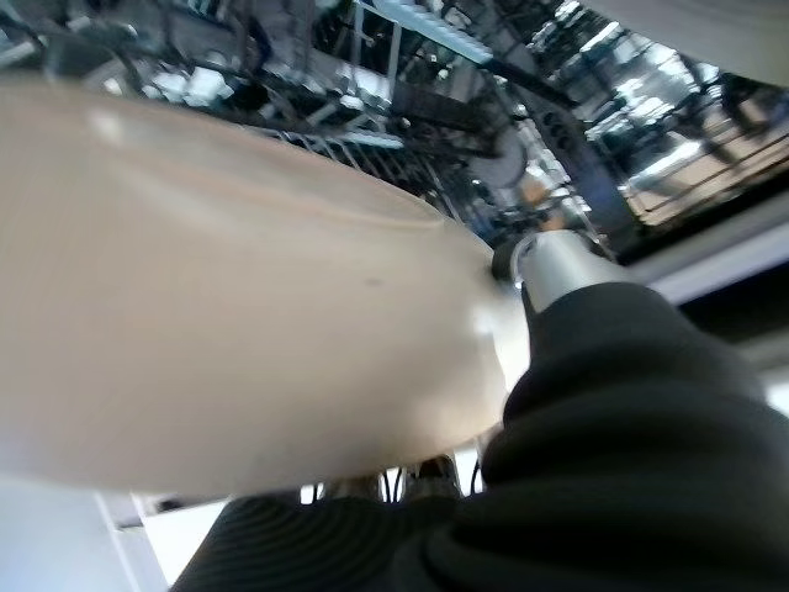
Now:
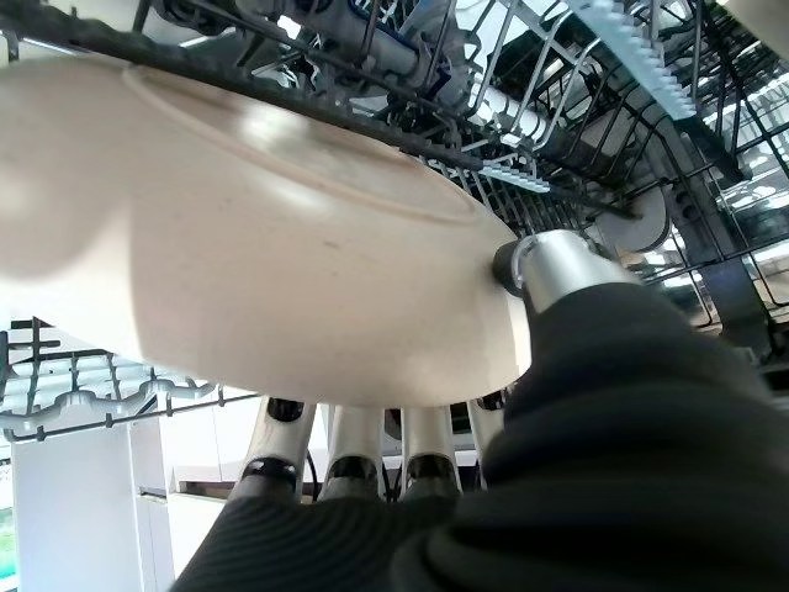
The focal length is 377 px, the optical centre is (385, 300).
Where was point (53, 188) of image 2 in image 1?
out of view
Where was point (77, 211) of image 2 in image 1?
out of view
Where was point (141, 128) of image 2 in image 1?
out of view
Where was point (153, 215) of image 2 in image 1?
out of view
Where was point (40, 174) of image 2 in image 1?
out of view
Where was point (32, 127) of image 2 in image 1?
out of view
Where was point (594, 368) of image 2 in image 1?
on the gripper
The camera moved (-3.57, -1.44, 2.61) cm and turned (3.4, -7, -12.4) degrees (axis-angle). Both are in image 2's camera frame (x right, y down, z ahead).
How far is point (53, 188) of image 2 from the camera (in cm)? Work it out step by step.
In image 1: out of view, so can't triangulate
Depth by eye ≈ 7.5 cm
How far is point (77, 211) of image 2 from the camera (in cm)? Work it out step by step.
In image 1: out of view, so can't triangulate
Depth by eye ≈ 7.4 cm
